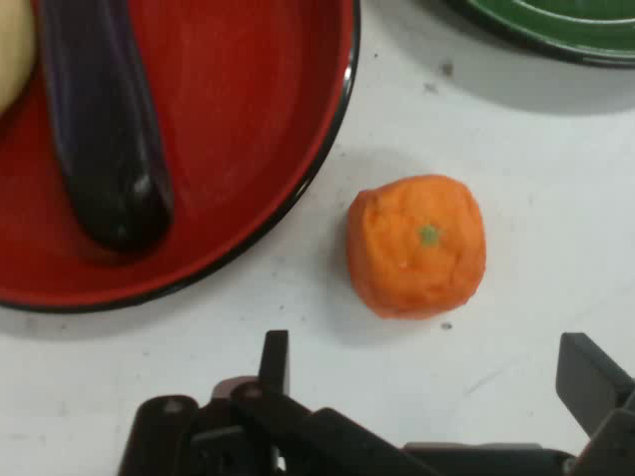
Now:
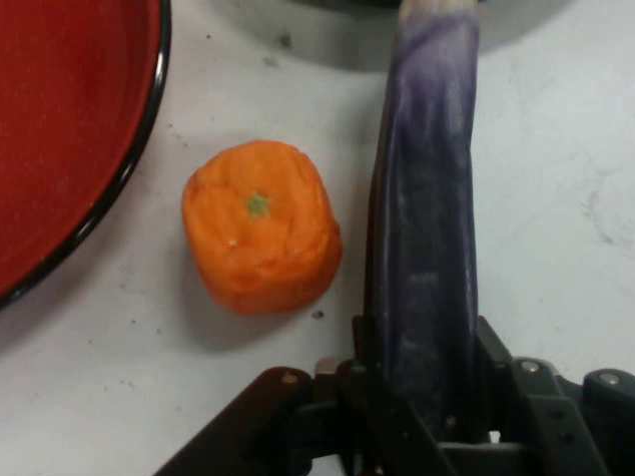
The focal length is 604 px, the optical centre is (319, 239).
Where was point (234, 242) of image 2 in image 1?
[406, 264]
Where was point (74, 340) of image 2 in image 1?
[229, 315]
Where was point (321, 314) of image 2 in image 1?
[449, 326]
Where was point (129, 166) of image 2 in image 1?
[310, 178]
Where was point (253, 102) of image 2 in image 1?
[411, 124]
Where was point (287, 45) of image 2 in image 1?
[449, 74]
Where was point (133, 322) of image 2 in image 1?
[281, 307]
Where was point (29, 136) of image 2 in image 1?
[205, 127]
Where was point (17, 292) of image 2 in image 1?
[203, 275]
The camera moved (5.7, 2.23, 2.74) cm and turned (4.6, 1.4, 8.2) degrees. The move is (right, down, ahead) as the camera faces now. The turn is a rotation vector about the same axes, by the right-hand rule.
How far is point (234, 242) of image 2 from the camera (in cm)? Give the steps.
In image 1: (406, 264)
Lens distortion: small
Corrected for the turn = (406, 264) rotated by (-4.6, -1.4, -8.2) degrees = (398, 301)
Disparity in x = 398 - 234 = 164 px
Pixels from centre = 398 - 319 = 79 px
Depth = (focal length * move right - pixels from centre * move ahead) / disparity = (604 * 5.7 - 79 * 2.74) / 164 = (3442.8 - 216.46) / 164 = 3226.34 / 164 = 19.7 cm
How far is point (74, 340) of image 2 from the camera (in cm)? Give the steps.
In image 1: (229, 315)
Lens distortion: small
Corrected for the turn = (229, 315) rotated by (-4.6, -1.4, -8.2) degrees = (228, 379)
Disparity in x = 228 - 74 = 154 px
Pixels from centre = 228 - 319 = -91 px
Depth = (focal length * move right - pixels from centre * move ahead) / disparity = (604 * 5.7 - (-91) * 2.74) / 154 = (3442.8 - (-249.34)) / 154 = 3692.14 / 154 = 24.0 cm
